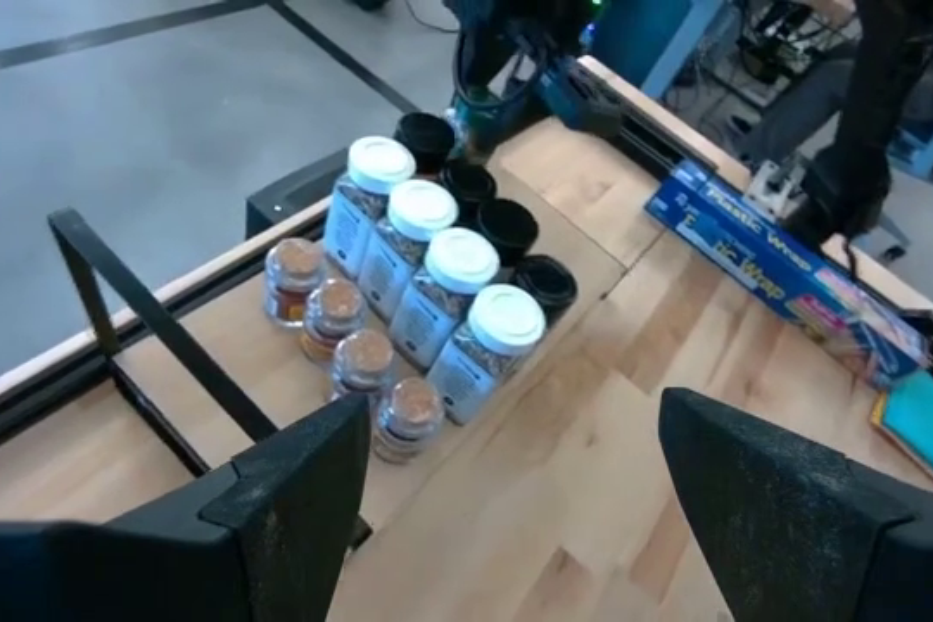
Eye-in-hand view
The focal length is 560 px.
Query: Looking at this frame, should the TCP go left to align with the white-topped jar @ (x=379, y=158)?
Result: Yes.
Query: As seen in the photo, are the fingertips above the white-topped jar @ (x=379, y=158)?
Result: No.
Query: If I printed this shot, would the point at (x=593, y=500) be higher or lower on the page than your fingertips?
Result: In the shot, the point at (x=593, y=500) appears lower than the fingertips.
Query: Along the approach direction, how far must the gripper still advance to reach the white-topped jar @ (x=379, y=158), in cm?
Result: Still 29.5 cm.
